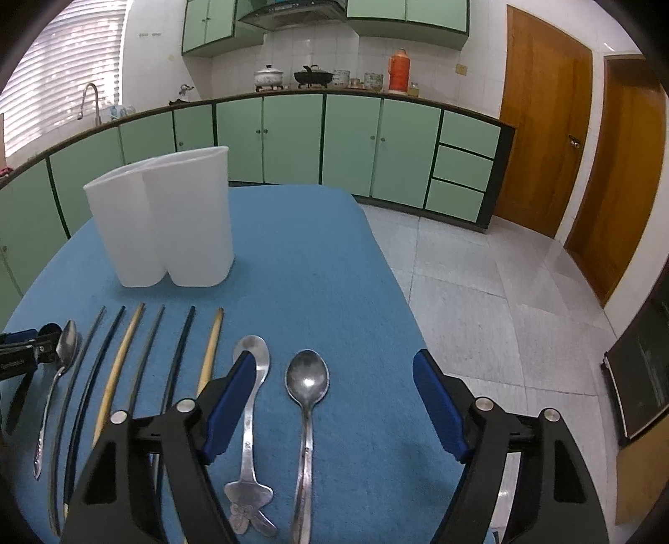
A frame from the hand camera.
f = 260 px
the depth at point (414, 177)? 1.46 meters
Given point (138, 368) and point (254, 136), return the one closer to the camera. point (138, 368)
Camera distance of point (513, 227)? 1.74 meters
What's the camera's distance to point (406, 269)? 1.15 meters
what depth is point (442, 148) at 1.28 meters
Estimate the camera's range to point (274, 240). 0.29 meters
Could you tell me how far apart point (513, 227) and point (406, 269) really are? 1.38 meters
